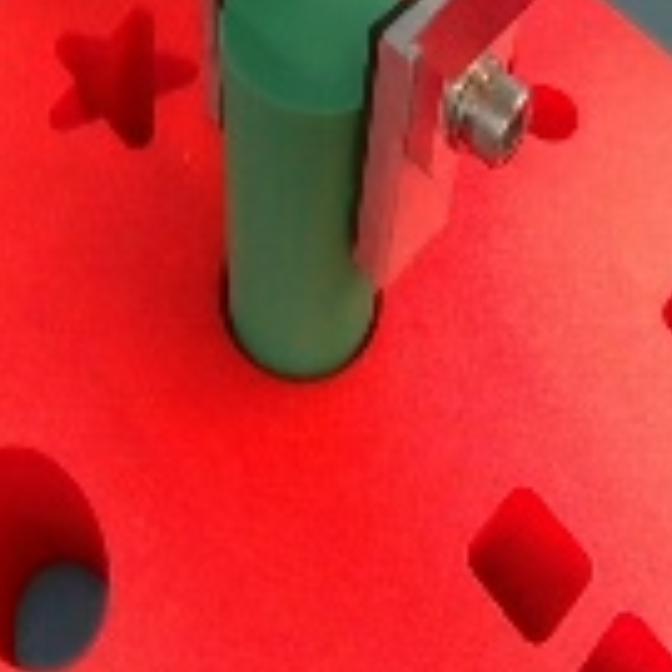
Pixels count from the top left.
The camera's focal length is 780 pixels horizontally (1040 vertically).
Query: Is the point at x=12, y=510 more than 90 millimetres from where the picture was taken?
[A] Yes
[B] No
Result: [A]
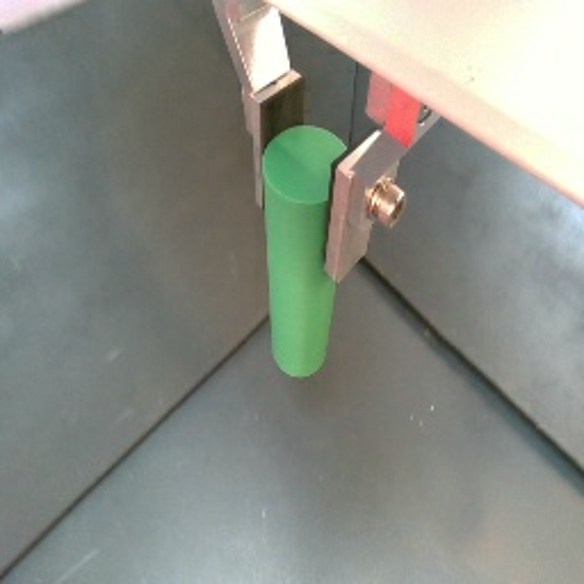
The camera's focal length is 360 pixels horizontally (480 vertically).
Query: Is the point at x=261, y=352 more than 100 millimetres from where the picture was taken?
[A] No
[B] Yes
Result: [B]
